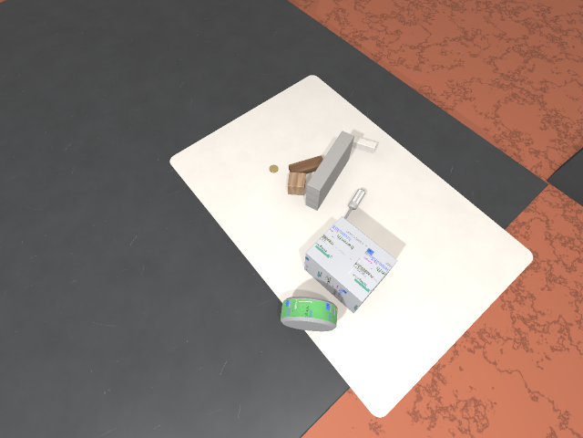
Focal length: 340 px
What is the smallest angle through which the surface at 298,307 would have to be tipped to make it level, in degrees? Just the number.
25
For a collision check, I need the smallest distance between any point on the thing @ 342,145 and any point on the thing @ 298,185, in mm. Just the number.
12
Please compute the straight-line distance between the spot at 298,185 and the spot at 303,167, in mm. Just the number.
58
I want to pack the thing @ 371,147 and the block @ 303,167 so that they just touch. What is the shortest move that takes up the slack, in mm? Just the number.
69
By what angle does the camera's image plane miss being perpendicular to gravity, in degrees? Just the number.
27
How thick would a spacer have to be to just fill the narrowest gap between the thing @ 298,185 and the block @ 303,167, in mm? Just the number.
7
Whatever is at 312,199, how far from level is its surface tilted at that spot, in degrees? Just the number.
90
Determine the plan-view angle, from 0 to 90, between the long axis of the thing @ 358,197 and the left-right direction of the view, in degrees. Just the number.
58
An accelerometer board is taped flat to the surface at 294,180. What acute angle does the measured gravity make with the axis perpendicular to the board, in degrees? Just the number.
0
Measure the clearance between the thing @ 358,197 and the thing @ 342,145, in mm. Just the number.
46
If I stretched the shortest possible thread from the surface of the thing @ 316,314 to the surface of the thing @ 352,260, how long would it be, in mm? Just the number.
22
